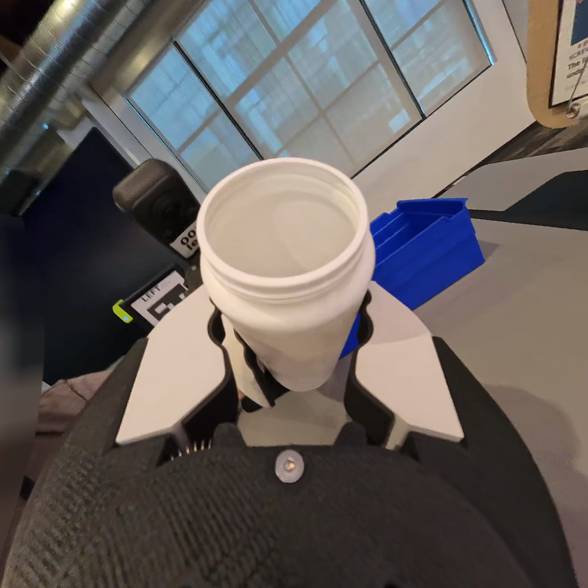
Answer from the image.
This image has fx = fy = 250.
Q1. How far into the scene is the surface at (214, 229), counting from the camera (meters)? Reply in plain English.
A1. The z-distance from the camera to the surface at (214, 229) is 0.100 meters.

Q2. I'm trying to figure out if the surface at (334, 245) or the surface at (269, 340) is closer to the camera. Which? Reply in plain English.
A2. When the surface at (334, 245) and the surface at (269, 340) are compared by distance to the camera, the closer is the surface at (269, 340).

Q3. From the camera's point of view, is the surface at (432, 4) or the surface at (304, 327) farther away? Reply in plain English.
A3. Of the surface at (304, 327) and the surface at (432, 4), the more distant from the viewpoint is the surface at (432, 4).

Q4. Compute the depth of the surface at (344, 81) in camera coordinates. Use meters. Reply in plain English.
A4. The surface at (344, 81) sits 2.445 meters from the camera.

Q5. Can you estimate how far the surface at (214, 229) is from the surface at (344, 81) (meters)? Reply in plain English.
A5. The 3D distance between the surface at (344, 81) and the surface at (214, 229) comes to 3.183 meters.

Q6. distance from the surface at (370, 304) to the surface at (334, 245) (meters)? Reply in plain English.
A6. Between the surface at (370, 304) and the surface at (334, 245), the distance is 0.038 meters.

